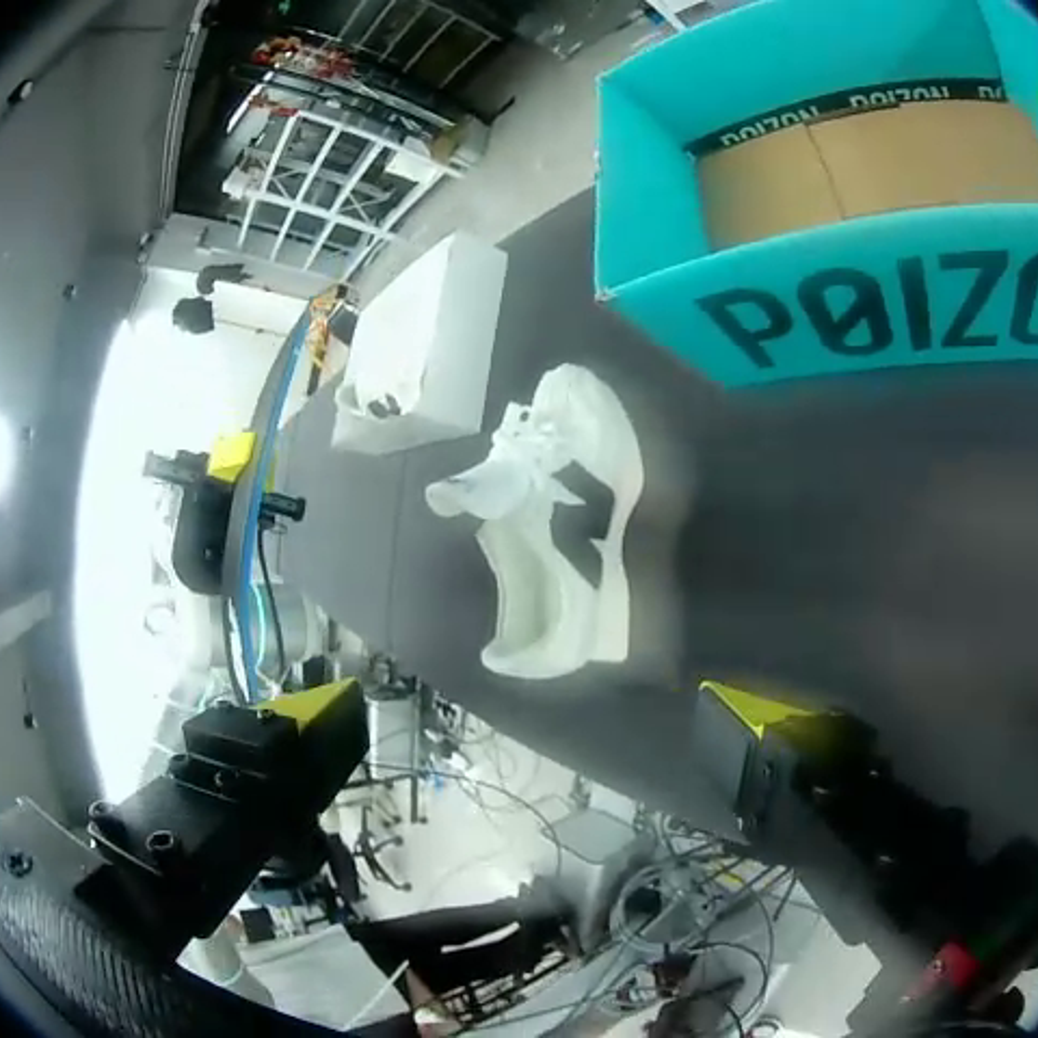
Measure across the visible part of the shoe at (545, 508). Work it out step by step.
Actual size ~ 24.2 cm
Opposite edges: (508, 404), (600, 661)
Size in pixels = sqrt((600 - 508)**2 + (661 - 404)**2) = 273 px
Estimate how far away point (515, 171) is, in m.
2.19
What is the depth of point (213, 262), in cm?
341.9
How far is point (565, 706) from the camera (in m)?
0.44
